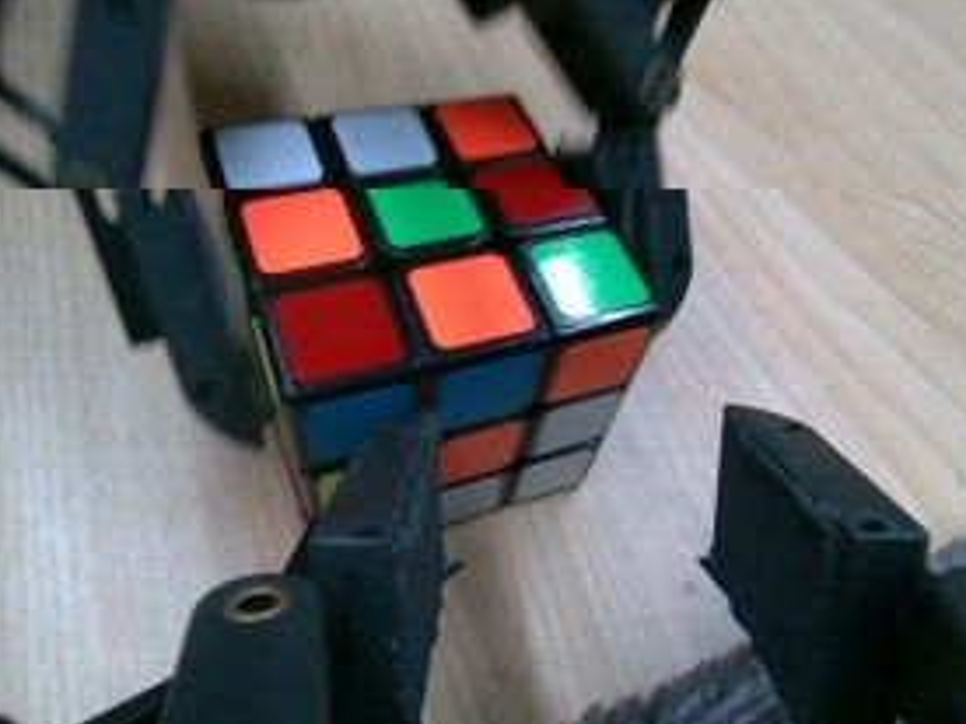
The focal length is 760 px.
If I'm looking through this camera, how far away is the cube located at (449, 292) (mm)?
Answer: Approximately 109 millimeters
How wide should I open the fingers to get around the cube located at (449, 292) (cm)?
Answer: Approximately 5.6 centimeters
